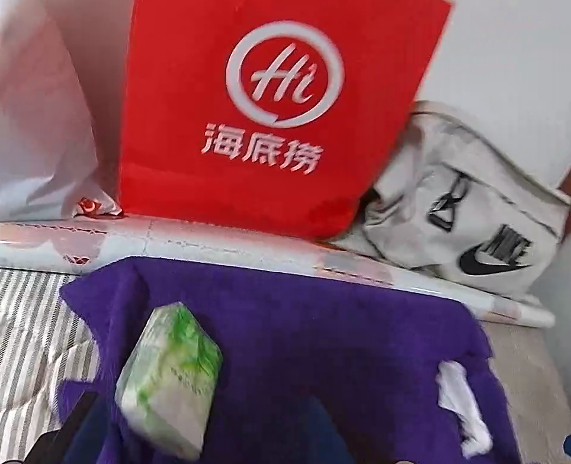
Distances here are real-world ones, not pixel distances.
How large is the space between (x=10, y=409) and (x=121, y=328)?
0.091 meters

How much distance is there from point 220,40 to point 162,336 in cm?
19.8

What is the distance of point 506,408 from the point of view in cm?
26.7

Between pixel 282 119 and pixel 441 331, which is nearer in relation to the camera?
pixel 282 119

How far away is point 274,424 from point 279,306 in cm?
8.8

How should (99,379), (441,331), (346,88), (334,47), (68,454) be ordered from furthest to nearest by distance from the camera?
1. (441,331)
2. (346,88)
3. (334,47)
4. (99,379)
5. (68,454)

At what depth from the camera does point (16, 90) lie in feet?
0.563

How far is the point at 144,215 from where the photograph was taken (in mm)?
316

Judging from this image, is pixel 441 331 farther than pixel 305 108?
Yes

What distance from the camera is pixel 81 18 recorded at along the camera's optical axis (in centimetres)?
21.5

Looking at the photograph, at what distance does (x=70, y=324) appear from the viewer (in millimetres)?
212

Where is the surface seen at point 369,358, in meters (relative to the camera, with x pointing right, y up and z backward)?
(0.073, -0.101, -0.285)

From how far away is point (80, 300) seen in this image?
20.7 centimetres

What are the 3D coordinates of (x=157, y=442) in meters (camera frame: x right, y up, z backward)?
(-0.059, -0.102, -0.147)

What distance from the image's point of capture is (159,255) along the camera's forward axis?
0.243 m

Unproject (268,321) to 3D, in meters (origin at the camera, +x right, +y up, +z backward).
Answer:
(-0.012, -0.066, -0.264)

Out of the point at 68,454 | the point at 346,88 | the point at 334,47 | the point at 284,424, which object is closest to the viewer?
the point at 68,454

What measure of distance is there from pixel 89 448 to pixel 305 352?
0.206 meters

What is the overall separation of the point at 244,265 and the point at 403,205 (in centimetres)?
19.4

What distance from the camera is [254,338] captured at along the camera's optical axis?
25.5 cm

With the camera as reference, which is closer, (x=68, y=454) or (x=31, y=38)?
(x=68, y=454)

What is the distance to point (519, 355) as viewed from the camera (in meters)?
0.402

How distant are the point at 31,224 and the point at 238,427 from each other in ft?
0.678
